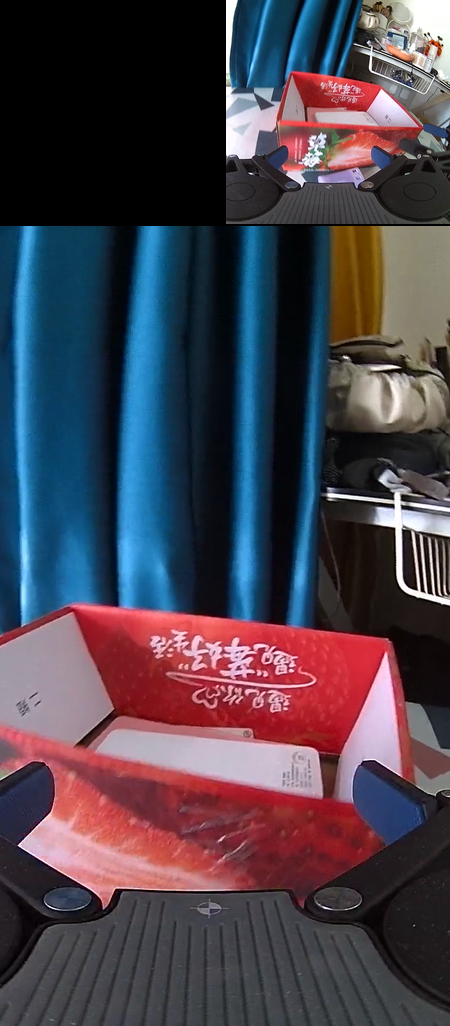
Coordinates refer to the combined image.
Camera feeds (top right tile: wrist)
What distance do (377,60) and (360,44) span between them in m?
0.257

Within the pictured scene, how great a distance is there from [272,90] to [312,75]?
0.236 meters

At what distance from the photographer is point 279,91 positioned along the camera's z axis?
0.491 m

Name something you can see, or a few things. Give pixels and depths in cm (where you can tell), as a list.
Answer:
- red strawberry-print box (348,137): 20.3 cm
- white wire basket (400,75)
- blue curtain (297,39): 39.5 cm

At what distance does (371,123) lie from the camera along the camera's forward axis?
1.226ft

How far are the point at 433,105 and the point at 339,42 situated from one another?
2.358 ft

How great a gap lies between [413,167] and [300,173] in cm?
22.0

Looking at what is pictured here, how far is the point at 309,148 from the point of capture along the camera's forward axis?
0.655 ft

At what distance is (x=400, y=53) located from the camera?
0.498m

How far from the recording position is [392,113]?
1.176 ft

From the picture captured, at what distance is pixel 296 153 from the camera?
0.660 feet

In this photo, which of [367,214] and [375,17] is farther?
[375,17]

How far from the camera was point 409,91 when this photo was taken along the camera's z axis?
109.6 cm

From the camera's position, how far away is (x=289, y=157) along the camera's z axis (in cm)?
20.2

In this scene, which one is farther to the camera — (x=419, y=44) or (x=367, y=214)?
(x=419, y=44)

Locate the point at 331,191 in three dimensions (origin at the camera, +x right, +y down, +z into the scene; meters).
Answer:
(-0.002, 0.039, 0.054)

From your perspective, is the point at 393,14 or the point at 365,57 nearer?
the point at 393,14

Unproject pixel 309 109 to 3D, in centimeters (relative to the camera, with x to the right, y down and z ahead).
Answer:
(-8.9, -1.0, 39.1)
